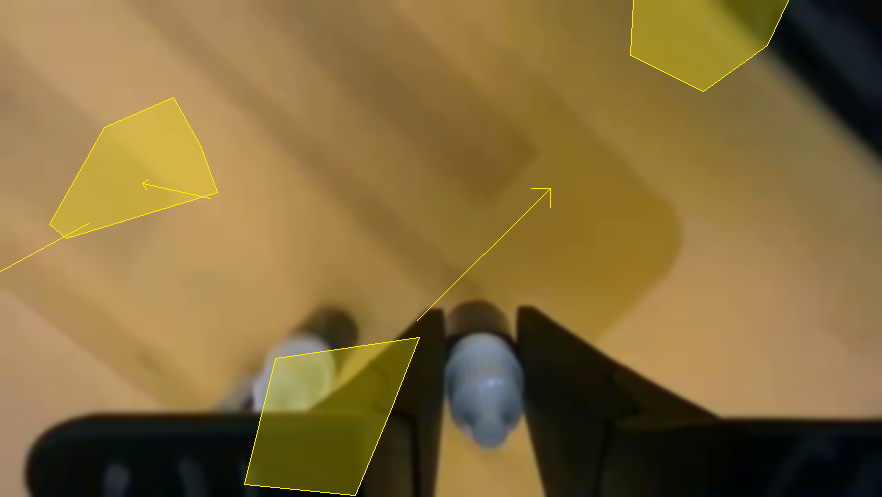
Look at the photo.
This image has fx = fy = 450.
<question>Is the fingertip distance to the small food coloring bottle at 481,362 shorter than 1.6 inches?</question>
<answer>yep</answer>
